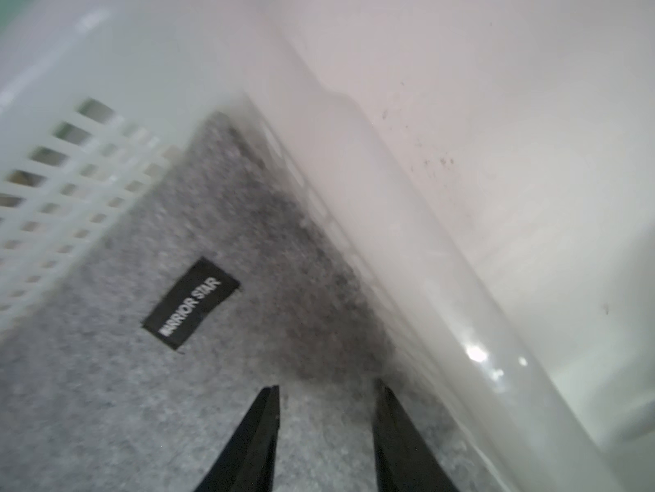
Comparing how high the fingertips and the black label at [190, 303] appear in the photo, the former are lower.
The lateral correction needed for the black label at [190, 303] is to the left.
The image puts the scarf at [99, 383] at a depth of 11.9 centimetres.
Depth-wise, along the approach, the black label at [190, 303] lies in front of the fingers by 3.1 centimetres.
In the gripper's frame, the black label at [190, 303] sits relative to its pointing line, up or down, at 1.5 centimetres up.
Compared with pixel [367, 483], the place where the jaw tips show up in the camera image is higher.
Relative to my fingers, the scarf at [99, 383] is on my left.
